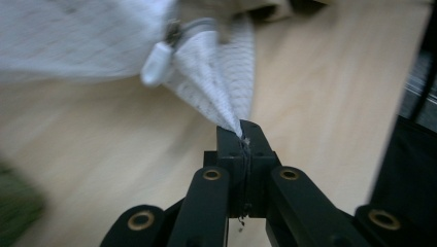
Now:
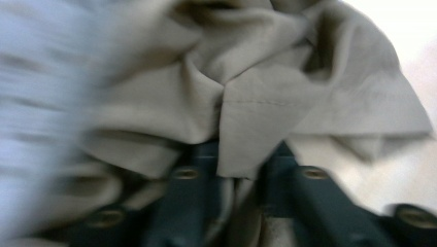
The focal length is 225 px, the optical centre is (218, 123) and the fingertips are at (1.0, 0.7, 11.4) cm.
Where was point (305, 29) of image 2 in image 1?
out of view
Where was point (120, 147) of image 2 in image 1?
[189, 9]
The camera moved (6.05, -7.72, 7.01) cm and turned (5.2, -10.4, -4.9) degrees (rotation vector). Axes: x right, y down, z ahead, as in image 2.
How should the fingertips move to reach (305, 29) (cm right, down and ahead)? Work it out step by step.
In image 1: out of view, so can't triangulate
Depth ≈ 12.3 cm
Right of the camera = (x − centre x) × depth ÷ focal length = (305 − 218) × 12.3 ÷ 225 = 4.8 cm
Down from the camera = (y − centre y) × depth ÷ focal length = (29 − 123) × 12.3 ÷ 225 = -5.1 cm
From the fingertips = (right, down, depth) − fingertips = (4.8, -5.1, 12.3) − (1.0, 0.7, 11.4) = (3.8, -5.8, 0.9) cm
Between the fingers? no
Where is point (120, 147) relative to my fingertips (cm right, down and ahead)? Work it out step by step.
In image 1: (189, 9)
Lens distortion: small
Corrected for the turn = (189, 9) rotated by (-5.2, 10.4, 4.9) degrees = (239, 34)
Disparity in x = 239 − 120 = 119 px
Pixels from centre = 239 − 218 = 21 px
Depth = (focal length × move right − pixels from centre × move ahead) ÷ disparity = (225 × 6.05 − 21 × 7.01) ÷ 119 = (1361.25 − 147.21) ÷ 119 = 1214.04 ÷ 119 = 10.2 cm
Right of the camera = (x − centre x) × depth ÷ focal length = (120 − 218) × 10.2 ÷ 225 = -4.4 cm
Down from the camera = (y − centre y) × depth ÷ focal length = (147 − 123) × 10.2 ÷ 225 = 1.1 cm
From the fingertips = (right, down, depth) − fingertips = (-4.4, 1.1, 10.2) − (1.0, 0.7, 11.4) = (-5.4, 0.4, -1.2) cm
Between the fingers? no
